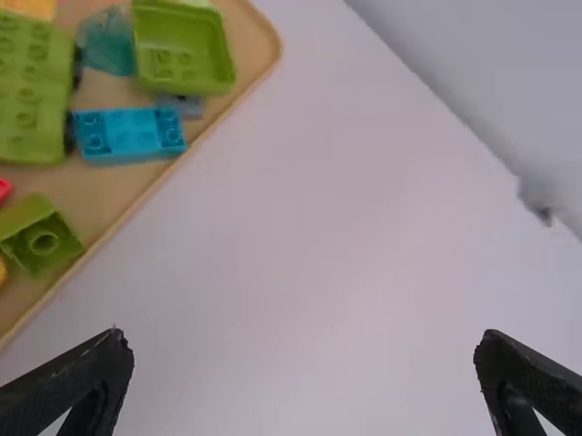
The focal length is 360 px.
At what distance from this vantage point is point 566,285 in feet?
1.45

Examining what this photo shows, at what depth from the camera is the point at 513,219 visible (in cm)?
43.1

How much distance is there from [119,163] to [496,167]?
0.43 metres

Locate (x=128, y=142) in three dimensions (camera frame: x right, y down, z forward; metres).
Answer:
(-0.110, -0.051, 0.228)

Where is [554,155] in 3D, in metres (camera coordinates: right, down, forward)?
(0.321, -0.083, 0.441)

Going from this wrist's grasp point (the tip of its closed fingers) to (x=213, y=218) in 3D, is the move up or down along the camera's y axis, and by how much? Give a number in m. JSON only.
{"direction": "up", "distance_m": 0.037}

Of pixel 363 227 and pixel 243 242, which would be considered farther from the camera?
pixel 363 227

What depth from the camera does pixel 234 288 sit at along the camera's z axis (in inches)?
9.98

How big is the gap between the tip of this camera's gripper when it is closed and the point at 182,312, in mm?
161

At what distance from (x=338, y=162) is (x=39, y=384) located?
29.2 centimetres

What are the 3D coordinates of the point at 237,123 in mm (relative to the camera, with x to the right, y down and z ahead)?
(-51, -81, 294)

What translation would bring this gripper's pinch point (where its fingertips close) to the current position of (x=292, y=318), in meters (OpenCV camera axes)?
(-0.005, 0.038, 0.172)

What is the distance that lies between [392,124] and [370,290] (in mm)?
183

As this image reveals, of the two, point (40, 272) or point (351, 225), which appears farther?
point (351, 225)

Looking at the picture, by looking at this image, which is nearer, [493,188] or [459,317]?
[459,317]

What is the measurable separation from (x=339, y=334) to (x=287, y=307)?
4.9cm

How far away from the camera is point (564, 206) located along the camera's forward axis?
484 mm

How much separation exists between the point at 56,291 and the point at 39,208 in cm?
5.1

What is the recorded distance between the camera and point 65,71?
215mm

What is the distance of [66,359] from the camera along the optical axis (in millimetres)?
74

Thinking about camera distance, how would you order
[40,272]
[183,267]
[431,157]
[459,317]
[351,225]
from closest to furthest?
[40,272] → [183,267] → [351,225] → [459,317] → [431,157]

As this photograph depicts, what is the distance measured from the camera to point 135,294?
0.22m

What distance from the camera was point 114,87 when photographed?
0.830 feet

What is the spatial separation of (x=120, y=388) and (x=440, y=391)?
11.70 inches

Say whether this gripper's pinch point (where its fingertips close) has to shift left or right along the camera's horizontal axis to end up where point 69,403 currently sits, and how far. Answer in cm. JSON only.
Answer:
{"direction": "left", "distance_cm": 4.7}

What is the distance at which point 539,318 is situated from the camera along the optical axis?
400 mm

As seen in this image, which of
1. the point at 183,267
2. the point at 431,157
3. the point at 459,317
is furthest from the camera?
the point at 431,157
